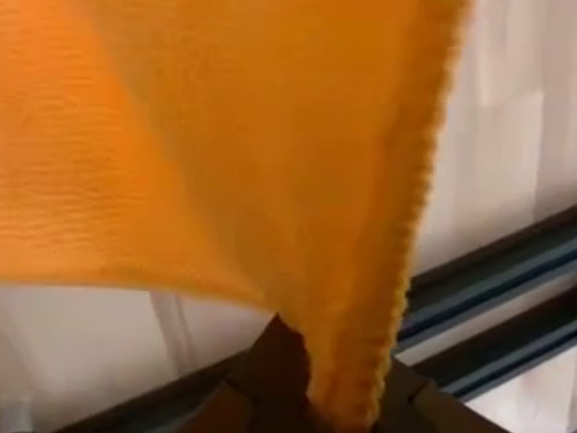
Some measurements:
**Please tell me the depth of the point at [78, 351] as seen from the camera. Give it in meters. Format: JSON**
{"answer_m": 0.209}

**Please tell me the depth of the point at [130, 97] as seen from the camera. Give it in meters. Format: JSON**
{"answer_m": 0.170}

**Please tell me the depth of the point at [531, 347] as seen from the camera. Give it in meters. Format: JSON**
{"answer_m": 0.307}

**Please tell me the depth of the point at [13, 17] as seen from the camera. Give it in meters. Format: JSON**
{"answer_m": 0.152}

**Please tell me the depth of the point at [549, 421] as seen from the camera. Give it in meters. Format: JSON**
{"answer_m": 0.381}

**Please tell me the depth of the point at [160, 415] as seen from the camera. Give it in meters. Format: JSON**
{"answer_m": 0.228}

